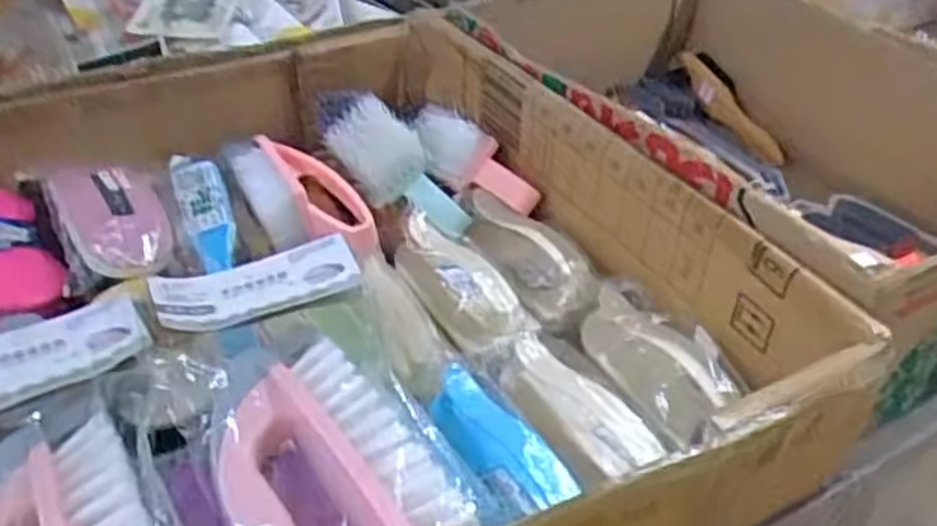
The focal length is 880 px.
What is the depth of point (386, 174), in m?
0.678
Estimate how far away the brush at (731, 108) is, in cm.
89.4
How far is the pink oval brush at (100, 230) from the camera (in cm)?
60.3
